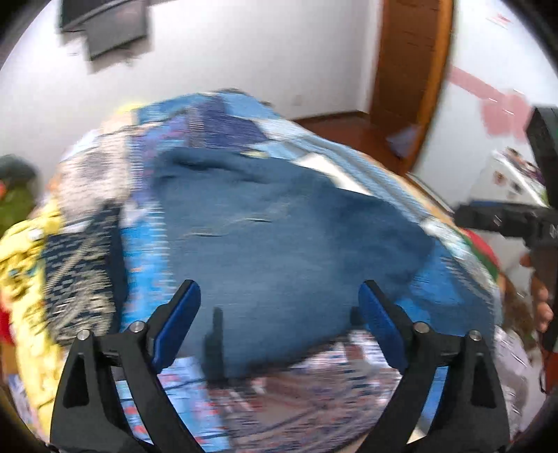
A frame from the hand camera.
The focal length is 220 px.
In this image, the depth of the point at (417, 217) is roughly 31.1 cm.
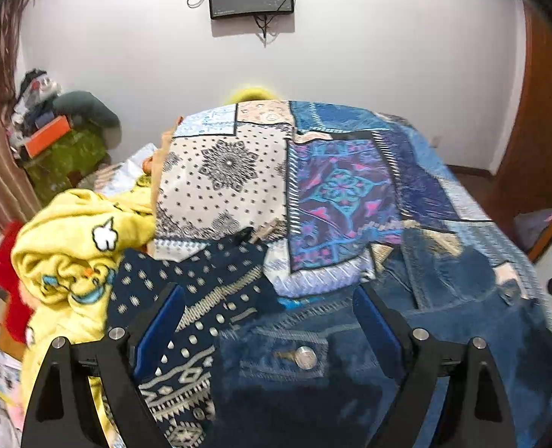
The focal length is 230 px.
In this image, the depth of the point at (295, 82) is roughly 108.3 cm.
